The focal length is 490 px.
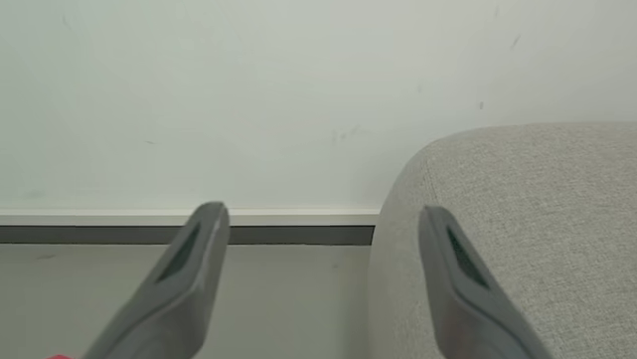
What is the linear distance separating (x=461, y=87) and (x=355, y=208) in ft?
0.83

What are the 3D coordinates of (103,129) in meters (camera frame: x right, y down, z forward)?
(-0.322, -0.074, 0.727)

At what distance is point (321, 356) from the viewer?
0.65 m

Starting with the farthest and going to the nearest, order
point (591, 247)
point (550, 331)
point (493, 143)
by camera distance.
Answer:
point (493, 143) > point (591, 247) > point (550, 331)

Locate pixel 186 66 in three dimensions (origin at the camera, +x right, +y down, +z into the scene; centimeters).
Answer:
(-18.3, -15.5, 67.0)

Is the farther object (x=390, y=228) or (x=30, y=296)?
(x=30, y=296)

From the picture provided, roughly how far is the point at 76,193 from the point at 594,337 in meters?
0.77

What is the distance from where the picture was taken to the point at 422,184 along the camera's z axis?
41.7 cm

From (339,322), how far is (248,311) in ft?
0.44

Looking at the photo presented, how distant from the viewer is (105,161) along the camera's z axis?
2.482 feet

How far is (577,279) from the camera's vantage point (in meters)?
0.27

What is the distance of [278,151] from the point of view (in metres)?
0.74

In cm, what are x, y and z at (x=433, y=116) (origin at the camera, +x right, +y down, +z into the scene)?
(16.4, -9.0, 70.0)

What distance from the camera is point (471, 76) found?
665 mm

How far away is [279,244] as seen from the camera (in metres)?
0.83

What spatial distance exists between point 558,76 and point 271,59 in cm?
39.4

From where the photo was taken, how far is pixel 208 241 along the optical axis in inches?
3.79

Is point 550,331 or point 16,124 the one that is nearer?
point 550,331

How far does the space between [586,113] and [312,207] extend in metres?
0.43

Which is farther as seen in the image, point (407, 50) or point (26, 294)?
point (26, 294)

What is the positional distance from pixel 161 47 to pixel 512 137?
0.47 m

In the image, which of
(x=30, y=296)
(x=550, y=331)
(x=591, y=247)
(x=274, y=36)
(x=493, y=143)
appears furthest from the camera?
(x=30, y=296)

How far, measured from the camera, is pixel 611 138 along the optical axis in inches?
15.52
